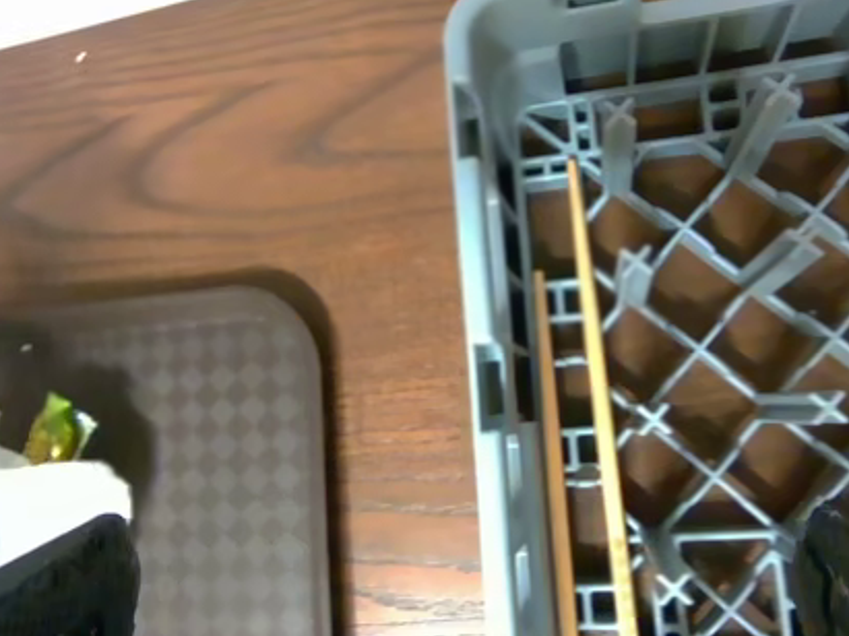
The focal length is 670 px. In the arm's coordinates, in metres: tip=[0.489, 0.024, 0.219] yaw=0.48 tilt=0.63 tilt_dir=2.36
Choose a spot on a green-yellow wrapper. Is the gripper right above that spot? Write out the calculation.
Green-yellow wrapper: at (63, 428)
Where the gripper would land: (557, 481)
Gap right in the picture ≈ -0.261 m
Gap up in the picture ≈ 0.020 m
Picture right, in the arm's axes = (cos(yaw), sin(yaw)) = (cos(0.48), sin(0.48)) = (0.887, 0.462)
Picture up, in the arm's axes = (-sin(yaw), cos(yaw)) = (-0.462, 0.887)
Move = gap right × picture right + gap up × picture up = -0.261 × (0.887, 0.462) + 0.020 × (-0.462, 0.887) = (-0.241, -0.103) m
Goal = tip + move = (0.489, 0.024) + (-0.241, -0.103) = (0.248, -0.079) m
Length of the move = √((-0.241)² + (-0.103)²) = 0.262 m
Lined up (within 0.02 m)? 0.262 ≥ 0.02, so no
